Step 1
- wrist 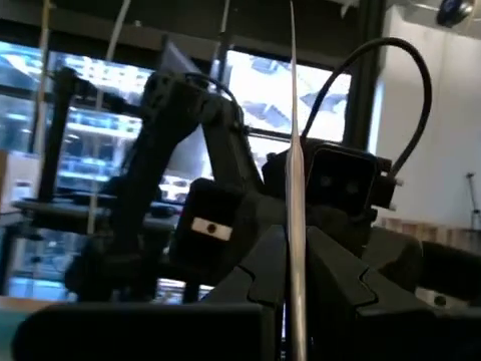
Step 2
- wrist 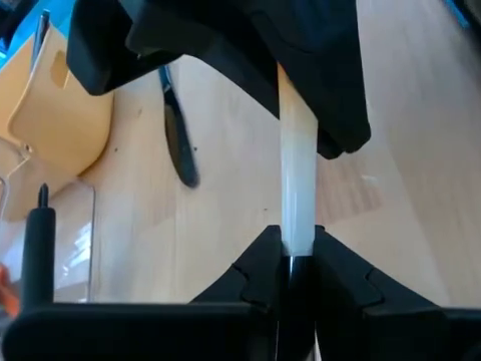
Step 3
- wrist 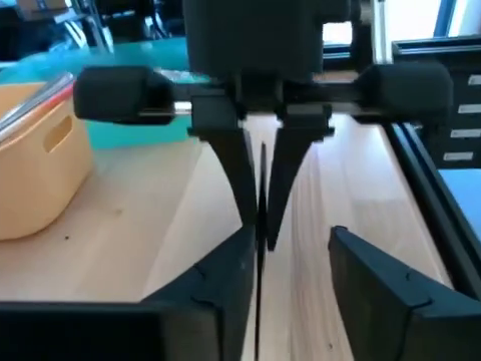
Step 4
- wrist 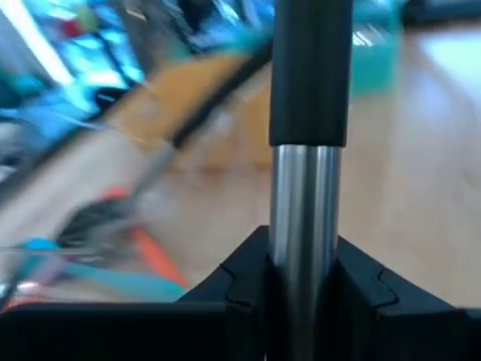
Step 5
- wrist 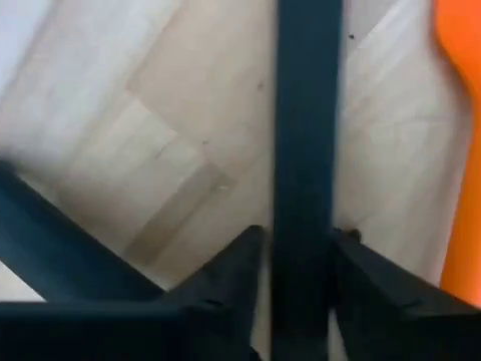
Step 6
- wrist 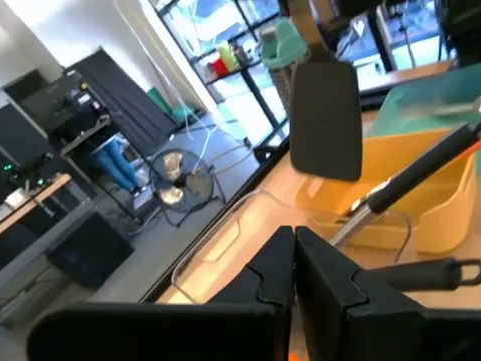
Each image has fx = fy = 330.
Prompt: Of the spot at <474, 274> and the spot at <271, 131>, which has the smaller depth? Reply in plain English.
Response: Weighing the spot at <474, 274> against the spot at <271, 131> for camera distance, the nearer is the spot at <474, 274>.

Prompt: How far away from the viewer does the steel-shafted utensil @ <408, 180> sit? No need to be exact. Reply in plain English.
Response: The camera is separated from the steel-shafted utensil @ <408, 180> by 28 cm.

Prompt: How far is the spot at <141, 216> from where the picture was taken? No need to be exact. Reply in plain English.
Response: The spot at <141, 216> lies at roughly 333 cm from the camera.

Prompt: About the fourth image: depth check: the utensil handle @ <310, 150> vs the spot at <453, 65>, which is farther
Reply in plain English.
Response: Of the utensil handle @ <310, 150> and the spot at <453, 65>, the one farther from the camera is the spot at <453, 65>.

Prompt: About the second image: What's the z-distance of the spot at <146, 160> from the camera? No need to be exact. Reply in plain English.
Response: The distance between the camera and the spot at <146, 160> comes out to 28 cm.

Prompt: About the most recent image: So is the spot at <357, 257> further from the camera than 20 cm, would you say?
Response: yes

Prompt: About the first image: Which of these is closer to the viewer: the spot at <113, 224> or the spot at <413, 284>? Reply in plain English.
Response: Of the spot at <113, 224> and the spot at <413, 284>, the lower depth value goes to the spot at <413, 284>.

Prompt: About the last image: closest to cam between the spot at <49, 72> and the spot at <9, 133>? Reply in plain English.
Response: Measured from the camera, the closer of the spot at <49, 72> and the spot at <9, 133> is the spot at <9, 133>.

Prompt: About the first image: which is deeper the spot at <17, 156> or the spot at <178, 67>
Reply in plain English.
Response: From the camera's viewpoint, the farther of the spot at <17, 156> and the spot at <178, 67> is the spot at <17, 156>.

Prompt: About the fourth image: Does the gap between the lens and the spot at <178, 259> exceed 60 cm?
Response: no

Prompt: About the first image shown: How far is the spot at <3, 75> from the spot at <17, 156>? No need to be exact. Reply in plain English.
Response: The actual distance between the spot at <3, 75> and the spot at <17, 156> is close to 155 cm.

